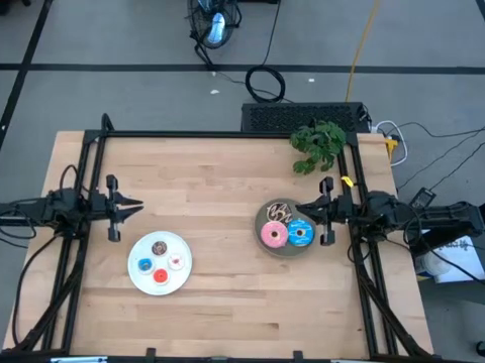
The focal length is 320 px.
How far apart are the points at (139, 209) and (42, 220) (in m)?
0.25
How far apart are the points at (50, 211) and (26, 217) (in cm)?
7.0
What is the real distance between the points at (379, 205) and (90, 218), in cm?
73.9
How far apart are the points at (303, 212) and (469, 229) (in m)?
0.44
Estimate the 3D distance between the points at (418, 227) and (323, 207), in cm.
28.1
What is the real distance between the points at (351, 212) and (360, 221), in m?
0.04
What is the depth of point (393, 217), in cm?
85.2
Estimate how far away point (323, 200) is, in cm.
85.4
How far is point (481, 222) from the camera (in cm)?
86.3
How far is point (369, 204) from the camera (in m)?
0.79
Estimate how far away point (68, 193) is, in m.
0.79
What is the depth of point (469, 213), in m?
0.88
